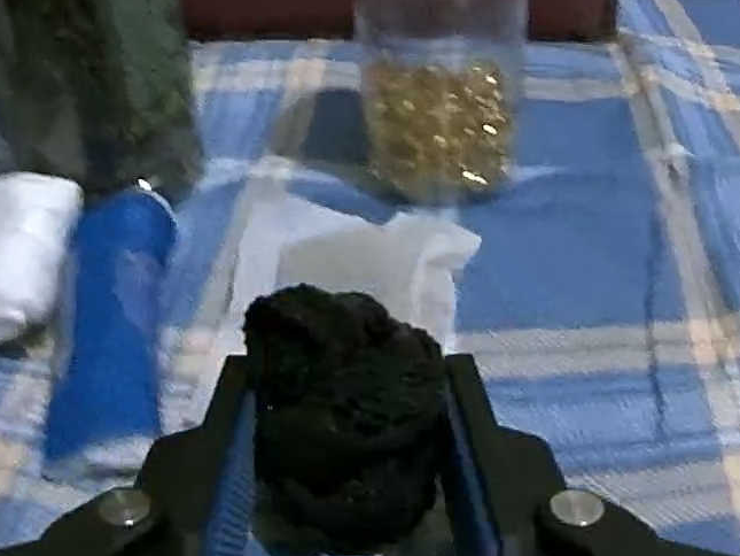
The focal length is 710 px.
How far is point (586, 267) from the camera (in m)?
0.16
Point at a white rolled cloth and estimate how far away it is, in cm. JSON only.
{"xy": [10, 275], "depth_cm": 14.6}
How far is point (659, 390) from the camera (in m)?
0.13
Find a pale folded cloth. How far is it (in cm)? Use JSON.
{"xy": [355, 261], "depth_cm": 16.1}
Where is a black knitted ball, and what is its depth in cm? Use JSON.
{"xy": [345, 423], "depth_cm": 9.8}
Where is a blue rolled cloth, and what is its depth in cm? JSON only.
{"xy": [108, 342], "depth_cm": 13.6}
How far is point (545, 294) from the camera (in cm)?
15.5
